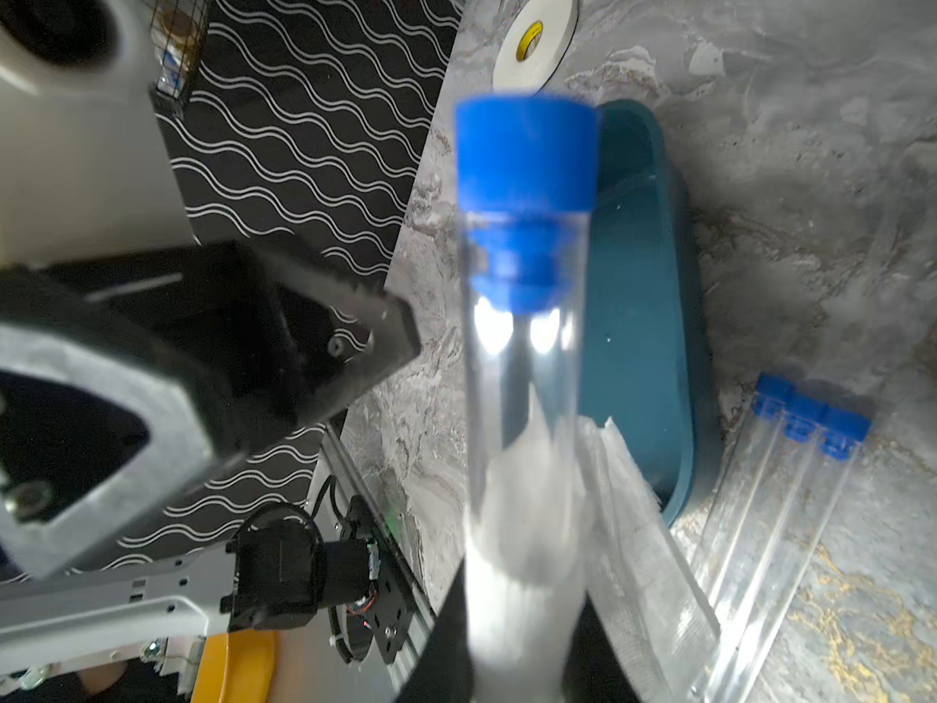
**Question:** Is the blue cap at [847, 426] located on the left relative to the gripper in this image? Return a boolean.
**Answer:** False

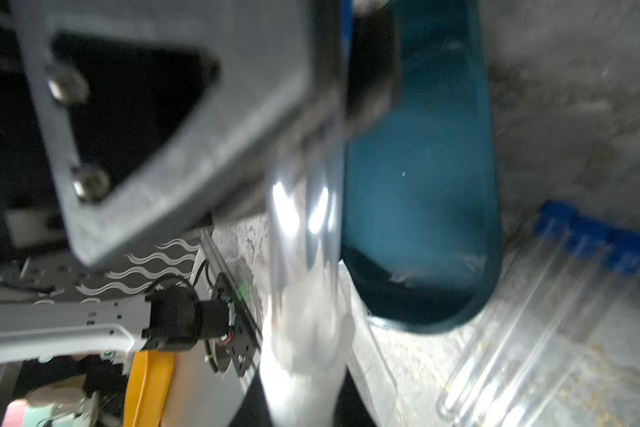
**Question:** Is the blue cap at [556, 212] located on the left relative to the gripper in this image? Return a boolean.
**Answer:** False

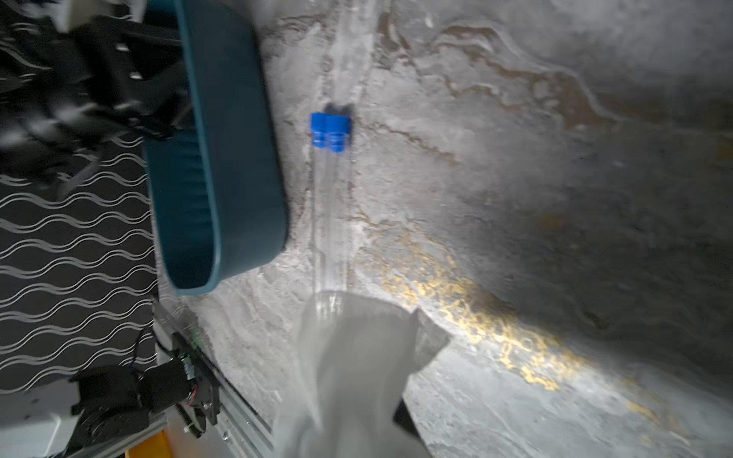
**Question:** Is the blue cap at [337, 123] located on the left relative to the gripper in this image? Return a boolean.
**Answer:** True

